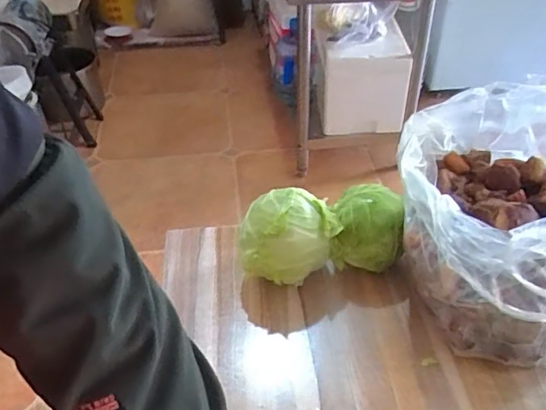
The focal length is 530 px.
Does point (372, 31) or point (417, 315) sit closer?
point (417, 315)

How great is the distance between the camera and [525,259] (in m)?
0.556

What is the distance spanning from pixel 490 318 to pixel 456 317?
0.049 m

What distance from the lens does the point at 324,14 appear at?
6.925 feet

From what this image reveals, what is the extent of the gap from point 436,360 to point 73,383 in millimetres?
486

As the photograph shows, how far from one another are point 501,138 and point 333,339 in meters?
0.429

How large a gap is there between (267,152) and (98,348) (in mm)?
2351

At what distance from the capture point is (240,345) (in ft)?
2.347

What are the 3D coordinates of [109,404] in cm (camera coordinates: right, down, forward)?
(-11.0, 13.4, 35.1)

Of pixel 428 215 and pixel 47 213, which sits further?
pixel 428 215

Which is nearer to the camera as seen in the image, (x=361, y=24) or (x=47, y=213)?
(x=47, y=213)

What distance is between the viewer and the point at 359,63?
2.179 metres

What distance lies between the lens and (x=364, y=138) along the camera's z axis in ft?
7.715

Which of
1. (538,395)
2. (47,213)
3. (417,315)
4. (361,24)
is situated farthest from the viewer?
(361,24)

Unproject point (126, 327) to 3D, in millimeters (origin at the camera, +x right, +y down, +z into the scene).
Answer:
(-96, 81, 349)

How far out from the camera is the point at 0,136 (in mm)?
297

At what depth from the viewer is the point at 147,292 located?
0.376m

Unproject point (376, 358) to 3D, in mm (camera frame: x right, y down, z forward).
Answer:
(140, 206, 686)

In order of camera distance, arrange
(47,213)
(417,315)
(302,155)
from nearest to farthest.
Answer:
(47,213), (417,315), (302,155)

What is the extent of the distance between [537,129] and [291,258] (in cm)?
43.6

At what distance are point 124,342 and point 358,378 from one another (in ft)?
1.317

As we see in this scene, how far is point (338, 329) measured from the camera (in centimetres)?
72.4

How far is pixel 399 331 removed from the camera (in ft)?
2.329
